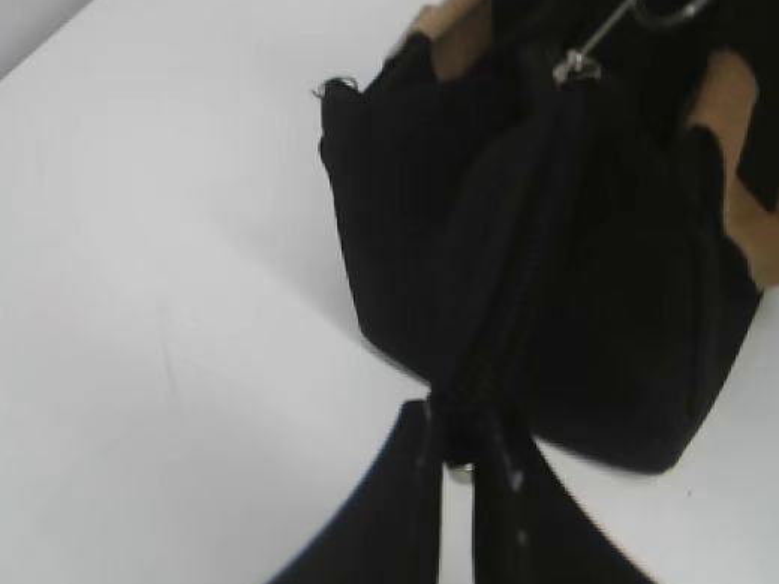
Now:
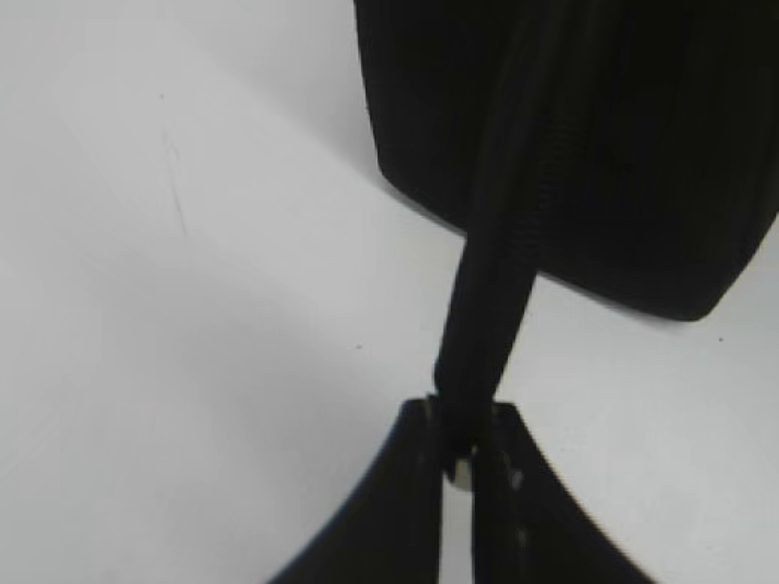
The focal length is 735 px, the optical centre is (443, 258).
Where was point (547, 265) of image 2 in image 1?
hidden
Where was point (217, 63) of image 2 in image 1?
[211, 232]
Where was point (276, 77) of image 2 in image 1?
[265, 244]
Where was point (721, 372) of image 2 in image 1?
[689, 525]
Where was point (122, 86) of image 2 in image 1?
[120, 254]
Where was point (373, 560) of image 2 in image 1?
on the gripper
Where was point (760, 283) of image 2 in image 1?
[720, 436]
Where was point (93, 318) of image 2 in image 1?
[80, 482]
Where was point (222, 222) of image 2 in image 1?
[209, 383]
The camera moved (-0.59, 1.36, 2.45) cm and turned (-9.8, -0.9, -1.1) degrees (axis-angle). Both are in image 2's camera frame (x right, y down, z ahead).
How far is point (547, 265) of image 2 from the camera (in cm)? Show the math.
Match in image 1: hidden, so can't triangulate
Estimated depth ≈ 31.0 cm
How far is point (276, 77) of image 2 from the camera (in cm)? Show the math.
Match in image 1: (265, 244)
Lens distortion: small
Corrected for the turn = (265, 244) rotated by (9.8, 0.9, 1.1) degrees = (276, 113)
Disparity in y = 113 − 77 = 36 px
Pixels from centre = 113 − 258 = -145 px
Depth = (focal length × move down − pixels from centre × move ahead) ÷ disparity = (735 × 1.36 − (-145) × 2.45) ÷ 36 = (999.6 − (-355.25)) ÷ 36 = 1354.85 ÷ 36 = 37.6 cm
